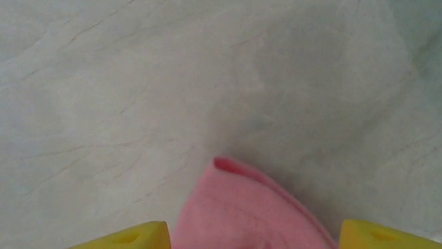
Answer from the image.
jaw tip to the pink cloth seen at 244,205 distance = 0.036 meters
